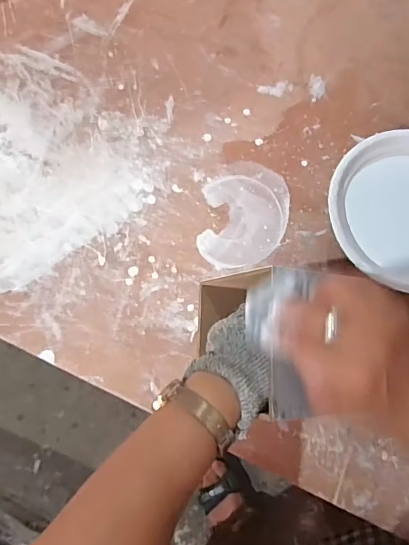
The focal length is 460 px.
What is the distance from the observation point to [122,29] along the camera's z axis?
579 millimetres

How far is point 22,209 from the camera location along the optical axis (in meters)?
0.540

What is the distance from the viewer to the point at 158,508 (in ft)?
0.992

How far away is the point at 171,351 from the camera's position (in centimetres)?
50.2

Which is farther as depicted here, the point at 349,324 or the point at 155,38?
the point at 155,38

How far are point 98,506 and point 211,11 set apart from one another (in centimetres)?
55.7

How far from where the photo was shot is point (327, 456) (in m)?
0.473

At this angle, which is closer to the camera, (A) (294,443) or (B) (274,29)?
(A) (294,443)

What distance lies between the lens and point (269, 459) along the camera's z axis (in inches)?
18.73

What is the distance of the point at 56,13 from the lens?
0.589m

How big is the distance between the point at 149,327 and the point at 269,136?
259 millimetres

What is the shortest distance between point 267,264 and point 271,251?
0.051 ft

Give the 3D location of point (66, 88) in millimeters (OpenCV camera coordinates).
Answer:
(-174, -233, 568)

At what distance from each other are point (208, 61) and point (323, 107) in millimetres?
158

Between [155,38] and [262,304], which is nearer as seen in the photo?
[262,304]

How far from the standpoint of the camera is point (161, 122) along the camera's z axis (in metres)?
0.548

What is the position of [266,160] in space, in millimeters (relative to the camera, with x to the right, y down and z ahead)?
(74, -134, 531)

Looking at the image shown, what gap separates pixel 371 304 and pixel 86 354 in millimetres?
317

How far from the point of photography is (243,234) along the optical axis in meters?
0.518

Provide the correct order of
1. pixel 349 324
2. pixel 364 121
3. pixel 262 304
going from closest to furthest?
pixel 349 324
pixel 262 304
pixel 364 121

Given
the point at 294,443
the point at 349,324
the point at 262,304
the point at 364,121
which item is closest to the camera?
the point at 349,324

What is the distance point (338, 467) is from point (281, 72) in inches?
17.62

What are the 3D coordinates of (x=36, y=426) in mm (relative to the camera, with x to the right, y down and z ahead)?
(-390, 352, 1194)
